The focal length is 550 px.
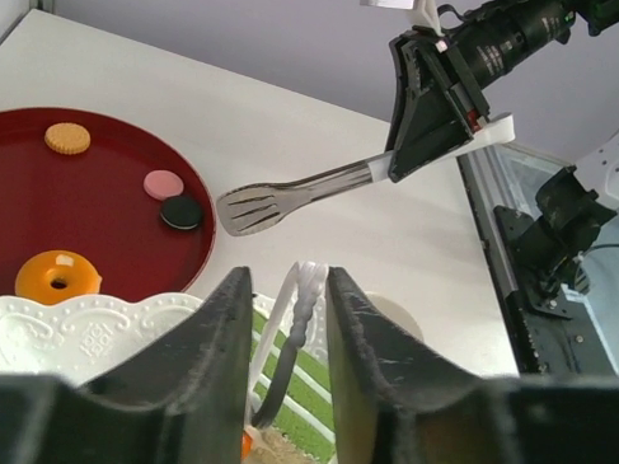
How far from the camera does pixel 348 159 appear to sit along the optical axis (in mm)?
813

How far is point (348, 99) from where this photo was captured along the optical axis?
95.9cm

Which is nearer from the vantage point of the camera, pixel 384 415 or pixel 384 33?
pixel 384 415

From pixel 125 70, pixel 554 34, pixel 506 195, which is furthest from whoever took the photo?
pixel 506 195

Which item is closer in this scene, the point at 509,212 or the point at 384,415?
the point at 384,415

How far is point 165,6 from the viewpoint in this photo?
0.832m

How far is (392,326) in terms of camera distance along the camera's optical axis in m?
0.102

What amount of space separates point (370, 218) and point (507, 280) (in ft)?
0.664

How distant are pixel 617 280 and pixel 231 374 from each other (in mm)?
897

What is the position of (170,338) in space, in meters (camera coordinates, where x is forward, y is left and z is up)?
(0.095, 0.024, -0.018)

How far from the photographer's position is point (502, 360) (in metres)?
0.653

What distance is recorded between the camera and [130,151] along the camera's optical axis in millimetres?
648

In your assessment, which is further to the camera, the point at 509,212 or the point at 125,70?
the point at 509,212

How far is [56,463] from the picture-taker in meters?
0.035

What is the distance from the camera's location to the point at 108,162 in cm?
62.6

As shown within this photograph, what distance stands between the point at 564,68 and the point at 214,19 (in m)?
0.590

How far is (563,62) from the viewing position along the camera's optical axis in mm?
914

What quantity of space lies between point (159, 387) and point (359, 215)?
0.670 meters

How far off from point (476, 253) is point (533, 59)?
0.374m

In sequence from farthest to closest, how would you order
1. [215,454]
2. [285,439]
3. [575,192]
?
[575,192]
[285,439]
[215,454]

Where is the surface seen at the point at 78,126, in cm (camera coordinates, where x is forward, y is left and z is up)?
(62.8, 27.2, 12.4)

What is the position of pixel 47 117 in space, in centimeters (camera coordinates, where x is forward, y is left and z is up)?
(61.8, 30.4, 13.3)

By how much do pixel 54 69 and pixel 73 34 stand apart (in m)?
0.096
